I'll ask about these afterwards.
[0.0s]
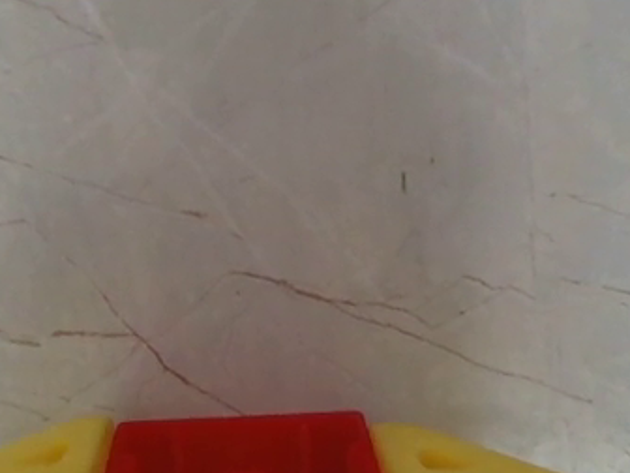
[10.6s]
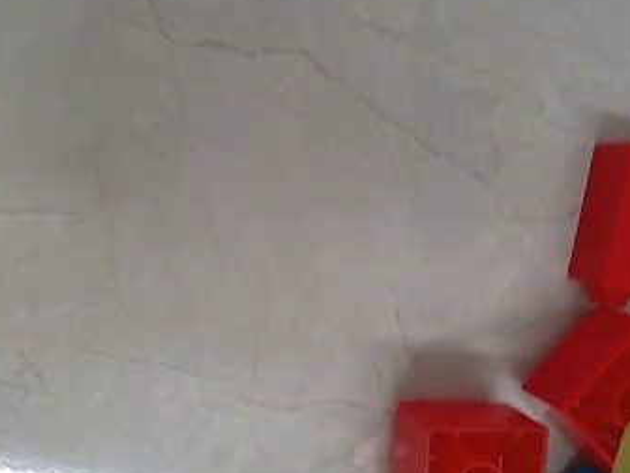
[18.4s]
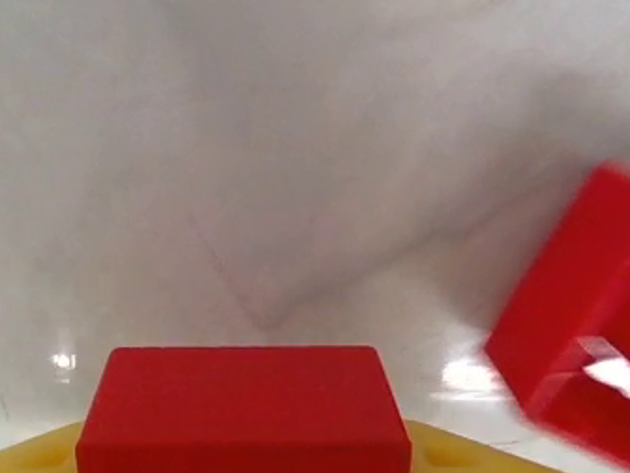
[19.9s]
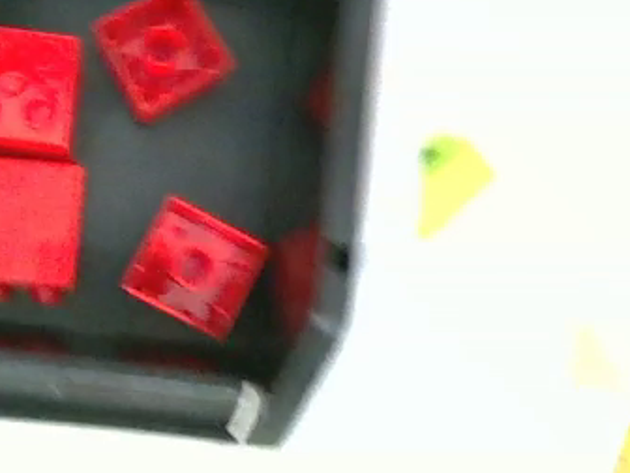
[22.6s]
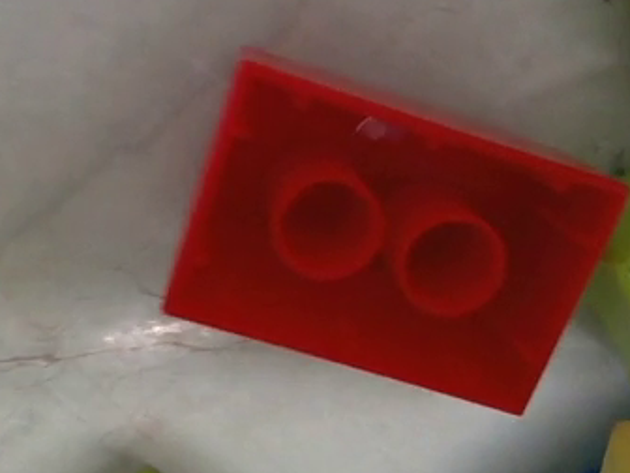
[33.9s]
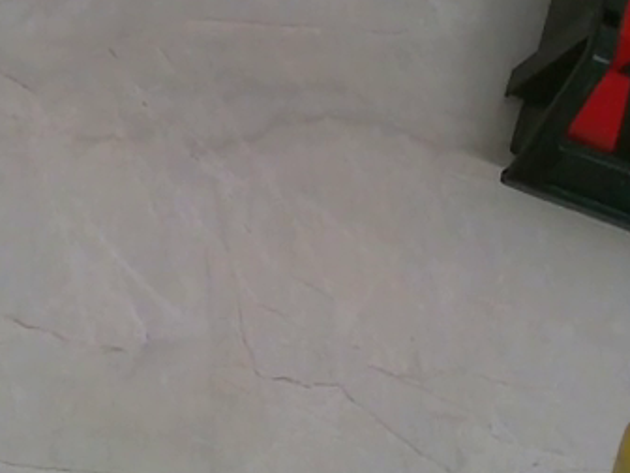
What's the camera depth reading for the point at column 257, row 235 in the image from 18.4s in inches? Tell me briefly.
Depth: 4.2in.

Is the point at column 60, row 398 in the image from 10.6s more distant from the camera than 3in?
Yes

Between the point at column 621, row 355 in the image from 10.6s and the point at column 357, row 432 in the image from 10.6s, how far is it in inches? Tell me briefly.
Somewhere around 2.7in.

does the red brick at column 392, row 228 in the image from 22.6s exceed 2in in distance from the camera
Yes

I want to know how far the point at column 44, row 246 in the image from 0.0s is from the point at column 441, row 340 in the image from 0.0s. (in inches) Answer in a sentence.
It comes to 2.0in.

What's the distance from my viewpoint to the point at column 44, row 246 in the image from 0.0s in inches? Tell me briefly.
3.4in, roughly.

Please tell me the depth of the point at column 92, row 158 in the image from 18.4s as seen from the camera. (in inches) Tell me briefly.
4.0in.

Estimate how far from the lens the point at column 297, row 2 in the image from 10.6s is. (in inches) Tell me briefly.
Looks like 7.3in.

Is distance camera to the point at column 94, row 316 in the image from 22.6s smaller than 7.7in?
Yes

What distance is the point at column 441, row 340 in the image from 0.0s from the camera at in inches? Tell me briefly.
Estimated at 3.8in.

